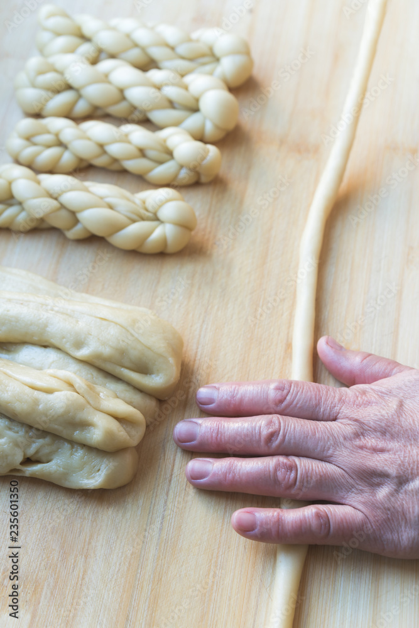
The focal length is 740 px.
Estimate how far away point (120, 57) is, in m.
0.422
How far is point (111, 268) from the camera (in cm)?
39.6
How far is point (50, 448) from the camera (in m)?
0.335
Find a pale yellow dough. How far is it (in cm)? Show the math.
Pixel: (127, 95)
Edge pixels: (16, 78), (237, 110)
Span in pixels = √((237 − 16)² + (110 − 78)²) = 223 px
Real span ≈ 12.5 cm
Distance from the camera = focal length × real span ÷ span in pixels = 740 × 12.5 ÷ 223 = 41.5 cm
